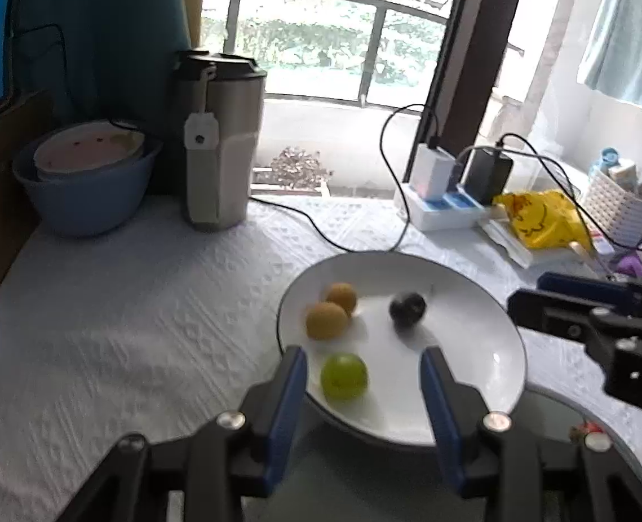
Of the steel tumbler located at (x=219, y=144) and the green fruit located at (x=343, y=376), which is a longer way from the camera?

steel tumbler

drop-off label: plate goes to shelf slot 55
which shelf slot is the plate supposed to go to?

slot 55

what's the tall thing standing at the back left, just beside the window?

it's a silver metal container with a dark lid and a handle.

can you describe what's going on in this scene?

a gripper is reaching over a table with a white textured cloth, where a plate holds a few small round items that look like fruit. behind it are some bowls, a metal container, a yellow packet and some plugs with black cables. a window at the back lets in bright daylight.

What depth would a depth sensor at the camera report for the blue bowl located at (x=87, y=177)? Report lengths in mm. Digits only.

229

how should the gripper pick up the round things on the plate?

gently, with a light squeeze so they don't get crushed or roll away.

